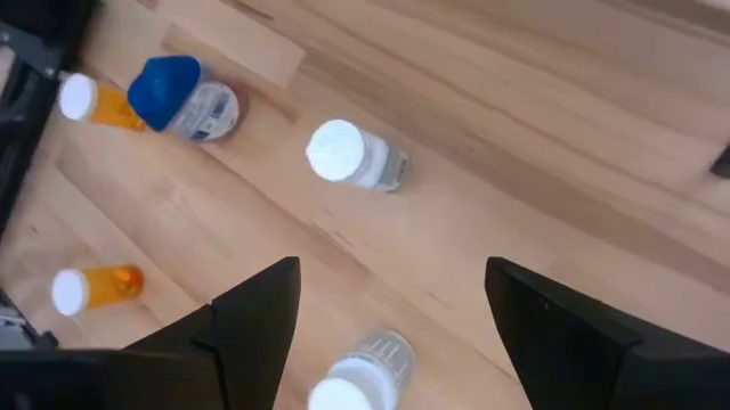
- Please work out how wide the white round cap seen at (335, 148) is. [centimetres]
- 3.8 cm
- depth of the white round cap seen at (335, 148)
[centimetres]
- 23.3 cm
